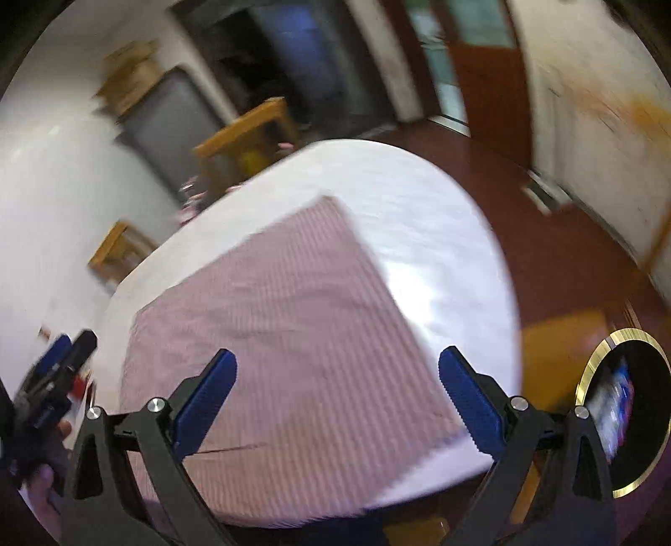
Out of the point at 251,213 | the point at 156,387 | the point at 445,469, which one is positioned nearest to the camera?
the point at 445,469

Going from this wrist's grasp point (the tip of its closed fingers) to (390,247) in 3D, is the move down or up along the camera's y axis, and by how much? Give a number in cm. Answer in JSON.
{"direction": "up", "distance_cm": 7.4}

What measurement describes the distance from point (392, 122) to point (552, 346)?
2.80 meters

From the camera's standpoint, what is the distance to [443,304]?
0.25 m

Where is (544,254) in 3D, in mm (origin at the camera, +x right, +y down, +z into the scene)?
(1020, -113, 976)

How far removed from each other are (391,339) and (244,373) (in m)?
0.18

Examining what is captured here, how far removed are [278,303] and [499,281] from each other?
0.897 ft

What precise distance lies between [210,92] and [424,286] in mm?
2573

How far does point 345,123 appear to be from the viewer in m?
2.50

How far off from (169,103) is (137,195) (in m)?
0.70

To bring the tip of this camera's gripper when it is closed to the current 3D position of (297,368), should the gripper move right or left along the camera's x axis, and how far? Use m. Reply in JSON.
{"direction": "left", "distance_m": 0.047}

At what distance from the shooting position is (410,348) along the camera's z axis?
0.758 ft

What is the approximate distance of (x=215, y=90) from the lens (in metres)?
1.72

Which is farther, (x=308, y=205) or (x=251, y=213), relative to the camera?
(x=251, y=213)

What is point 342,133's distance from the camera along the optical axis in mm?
2580

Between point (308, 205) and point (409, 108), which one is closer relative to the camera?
point (308, 205)

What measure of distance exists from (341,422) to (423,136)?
8.532 feet

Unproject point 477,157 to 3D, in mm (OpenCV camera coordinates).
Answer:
(1075, -924, 1629)

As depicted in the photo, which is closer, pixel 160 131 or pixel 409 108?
pixel 160 131

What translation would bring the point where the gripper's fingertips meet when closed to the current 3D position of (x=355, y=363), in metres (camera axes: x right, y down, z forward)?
(0.014, 0.049, 0.116)

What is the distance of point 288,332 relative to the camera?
11.89 inches

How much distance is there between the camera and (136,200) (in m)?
1.28

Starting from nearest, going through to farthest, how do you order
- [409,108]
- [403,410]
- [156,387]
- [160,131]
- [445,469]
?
1. [445,469]
2. [403,410]
3. [156,387]
4. [160,131]
5. [409,108]

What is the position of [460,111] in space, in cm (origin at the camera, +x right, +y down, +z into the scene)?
(141.4, -192.5, 229.2)

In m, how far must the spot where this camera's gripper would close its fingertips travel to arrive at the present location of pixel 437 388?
0.12

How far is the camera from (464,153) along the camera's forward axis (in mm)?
1719

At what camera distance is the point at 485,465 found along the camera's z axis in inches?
5.39
